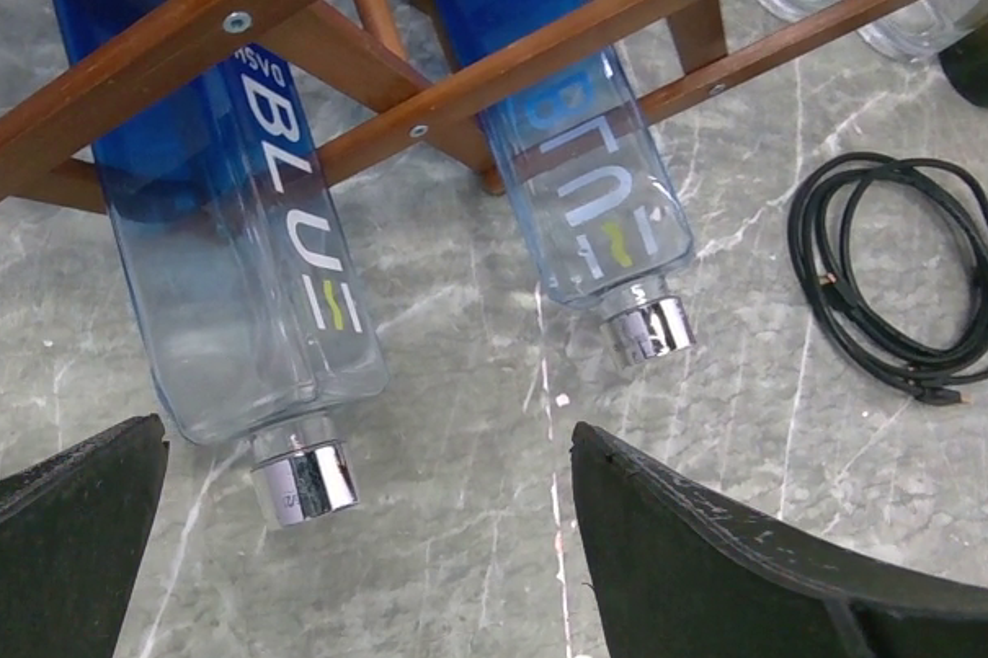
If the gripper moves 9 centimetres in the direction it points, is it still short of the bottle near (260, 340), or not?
Nope
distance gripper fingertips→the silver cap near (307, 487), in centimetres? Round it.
Around 8 centimetres
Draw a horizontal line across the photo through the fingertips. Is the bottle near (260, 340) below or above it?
Above
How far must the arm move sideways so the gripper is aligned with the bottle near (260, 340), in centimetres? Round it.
Left 4 centimetres
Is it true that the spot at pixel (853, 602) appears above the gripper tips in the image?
Nope
